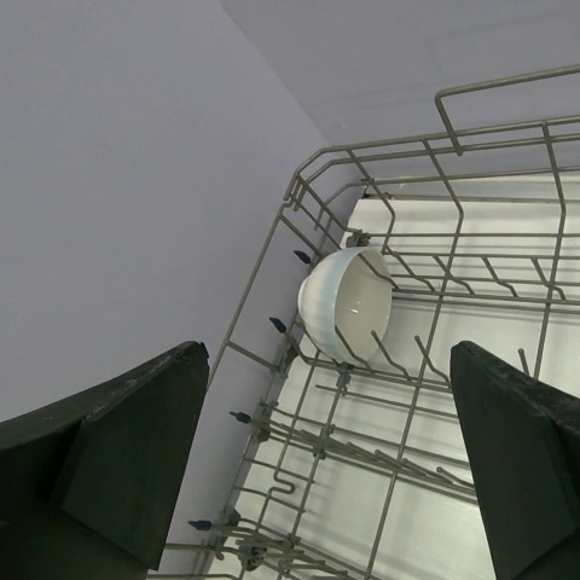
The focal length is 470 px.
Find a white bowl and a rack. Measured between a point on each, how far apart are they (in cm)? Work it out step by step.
White bowl: pixel (343, 295), depth: about 47.6 cm
Rack: pixel (555, 254), depth: about 48.4 cm
Offset across the image: about 22.1 cm
Depth offset = 48.4 - 47.6 = 0.8 cm
Total distance = sqrt(offset across the image^2 + depth offset^2) = sqrt(22.1^2 + 0.8^2) = 22.1 cm
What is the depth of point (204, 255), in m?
0.531
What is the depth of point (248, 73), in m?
0.547
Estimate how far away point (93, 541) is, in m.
0.087
